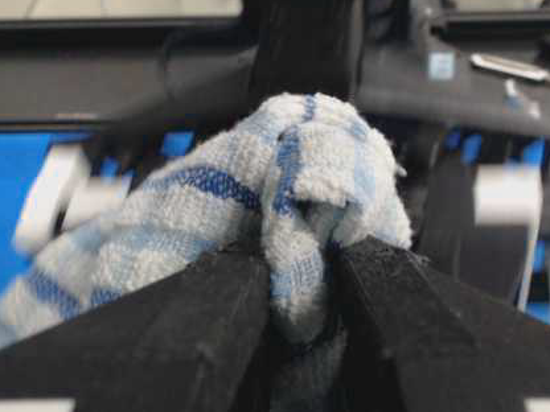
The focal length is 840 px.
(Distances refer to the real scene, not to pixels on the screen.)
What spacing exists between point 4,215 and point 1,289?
3.08 inches

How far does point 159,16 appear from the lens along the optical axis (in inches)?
32.69

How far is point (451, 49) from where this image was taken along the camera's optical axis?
0.74m

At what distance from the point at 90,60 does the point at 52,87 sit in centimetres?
5.4

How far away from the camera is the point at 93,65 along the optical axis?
793 millimetres

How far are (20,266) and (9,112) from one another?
0.20 meters

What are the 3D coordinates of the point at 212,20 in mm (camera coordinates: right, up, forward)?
(-61, 180, 820)

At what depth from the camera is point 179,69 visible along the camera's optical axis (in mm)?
778

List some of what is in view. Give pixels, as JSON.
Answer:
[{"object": "towel", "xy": [312, 167]}]

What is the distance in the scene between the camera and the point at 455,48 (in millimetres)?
782

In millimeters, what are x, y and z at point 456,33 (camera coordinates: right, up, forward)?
(172, 163, 792)

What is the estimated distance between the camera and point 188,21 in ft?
2.69

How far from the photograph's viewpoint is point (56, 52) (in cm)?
81.5

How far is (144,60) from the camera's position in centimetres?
79.5
